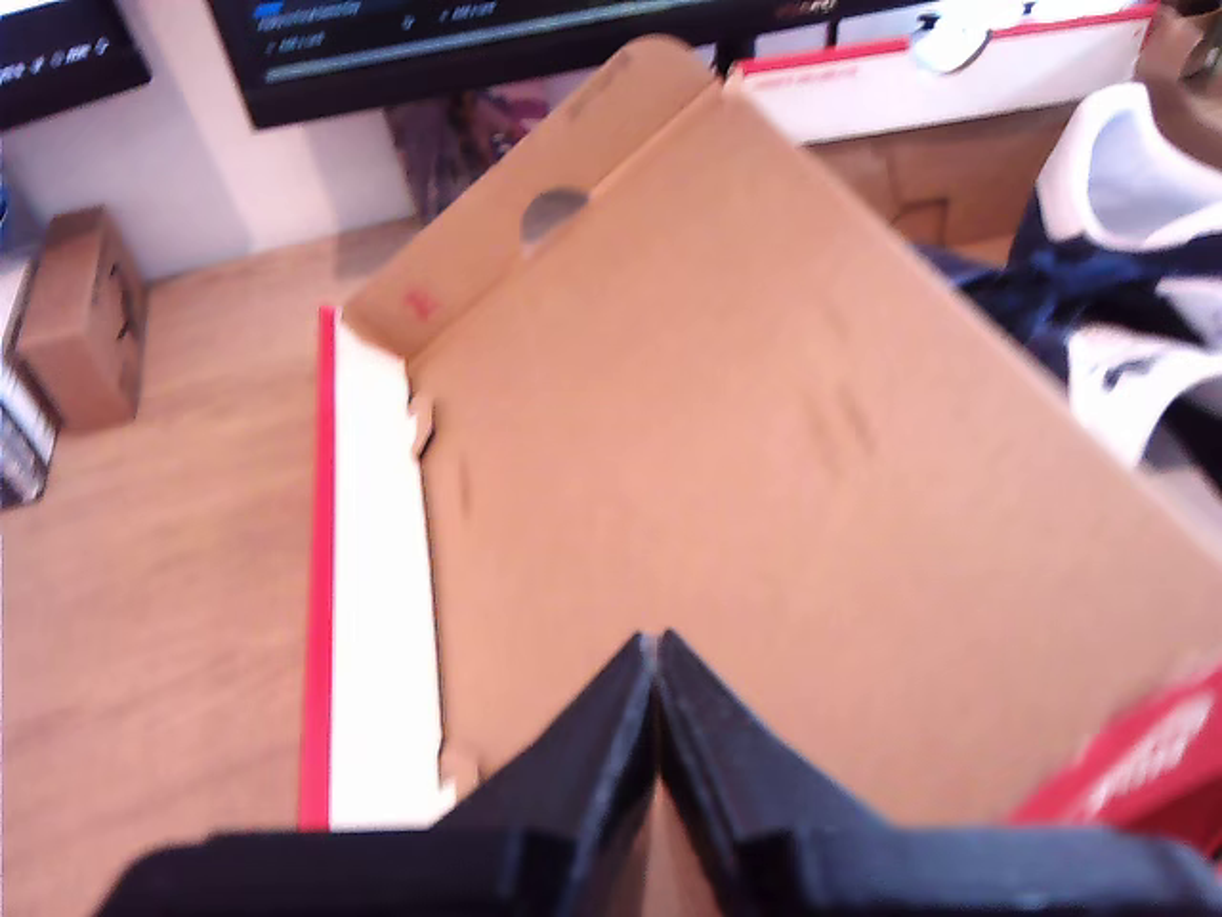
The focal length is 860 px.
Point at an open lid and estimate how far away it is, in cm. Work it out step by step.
Pixel: (764, 438)
Endpoints: (457, 786), (965, 303)
Size in pixels = √((965 - 457)² + (786 - 303)²) = 701 px
Real size ≈ 19.9 cm
Distance = focal length · real size / size in pixels = 860 · 19.9 / 701 = 24.4 cm
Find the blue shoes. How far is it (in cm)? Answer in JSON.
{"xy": [1127, 287], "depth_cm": 28.3}
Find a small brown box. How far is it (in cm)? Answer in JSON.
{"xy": [75, 316], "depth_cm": 42.4}
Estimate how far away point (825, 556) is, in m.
0.22
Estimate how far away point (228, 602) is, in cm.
34.6
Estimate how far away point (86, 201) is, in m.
0.52
